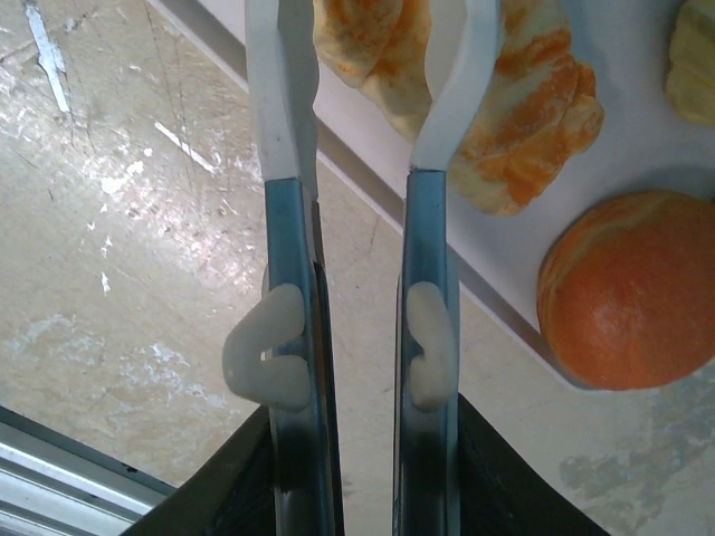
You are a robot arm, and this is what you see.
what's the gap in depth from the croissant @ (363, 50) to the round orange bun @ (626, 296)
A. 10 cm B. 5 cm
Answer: B
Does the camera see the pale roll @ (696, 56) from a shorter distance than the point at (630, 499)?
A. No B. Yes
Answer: B
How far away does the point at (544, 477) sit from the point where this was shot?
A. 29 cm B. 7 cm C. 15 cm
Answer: A
